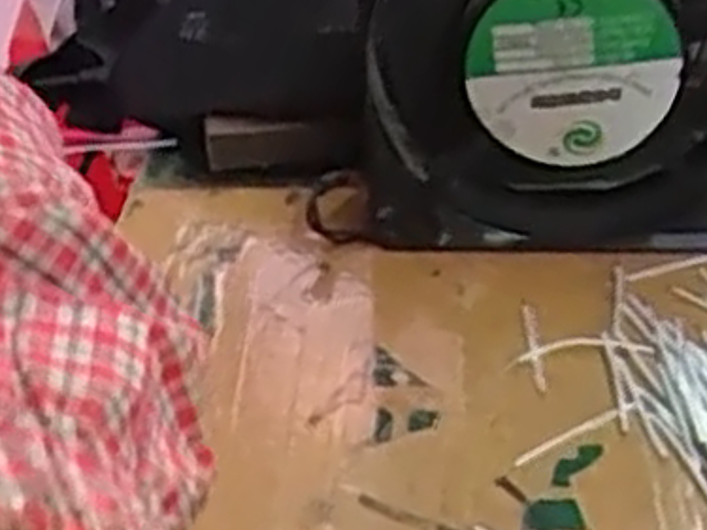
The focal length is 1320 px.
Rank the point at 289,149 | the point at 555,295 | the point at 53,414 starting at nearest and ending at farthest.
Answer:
the point at 53,414, the point at 555,295, the point at 289,149

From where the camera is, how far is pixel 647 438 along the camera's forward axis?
1.065 feet

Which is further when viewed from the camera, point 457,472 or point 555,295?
point 555,295

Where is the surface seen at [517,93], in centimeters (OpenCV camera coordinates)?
(4.7, -4.9, 37.6)

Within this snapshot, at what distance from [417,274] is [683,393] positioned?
0.094 metres

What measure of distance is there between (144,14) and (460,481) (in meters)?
0.296

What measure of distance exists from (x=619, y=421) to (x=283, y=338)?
9.6 centimetres

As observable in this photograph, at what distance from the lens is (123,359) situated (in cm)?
20.8

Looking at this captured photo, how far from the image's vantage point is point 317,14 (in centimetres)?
46.6

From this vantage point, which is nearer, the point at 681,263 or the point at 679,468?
the point at 679,468

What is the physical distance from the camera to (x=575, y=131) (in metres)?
0.378

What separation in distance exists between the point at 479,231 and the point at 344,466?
0.109 metres

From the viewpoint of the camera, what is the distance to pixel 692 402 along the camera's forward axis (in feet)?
1.084

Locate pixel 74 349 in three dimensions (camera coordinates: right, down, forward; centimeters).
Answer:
(-4.3, 1.3, 20.3)

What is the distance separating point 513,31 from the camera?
0.364m

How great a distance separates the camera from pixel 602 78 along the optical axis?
367 millimetres

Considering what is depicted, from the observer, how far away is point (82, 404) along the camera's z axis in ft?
0.633

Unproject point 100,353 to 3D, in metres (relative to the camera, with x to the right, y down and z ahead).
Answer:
(-0.039, 0.014, 0.206)

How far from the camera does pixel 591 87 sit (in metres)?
0.370

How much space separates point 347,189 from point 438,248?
39 mm

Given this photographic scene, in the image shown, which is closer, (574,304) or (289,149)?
(574,304)

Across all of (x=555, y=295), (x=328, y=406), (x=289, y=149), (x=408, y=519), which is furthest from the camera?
(x=289, y=149)

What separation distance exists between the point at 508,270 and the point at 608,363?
0.175ft
